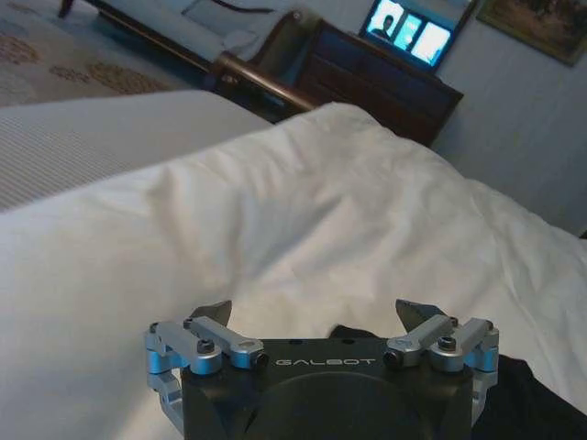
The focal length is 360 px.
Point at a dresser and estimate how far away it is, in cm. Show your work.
Location: (345, 69)
Edge pixels: (306, 54), (445, 119)
Size in the image = √((445 - 306)² + (119 - 54)²) = 153 px
True size ≈ 111.9 cm
Distance = focal length · true size / size in the image = 360 · 111.9 / 153 = 263.3 cm
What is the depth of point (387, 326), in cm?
34.0
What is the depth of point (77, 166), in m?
0.618
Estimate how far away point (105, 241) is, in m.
0.221
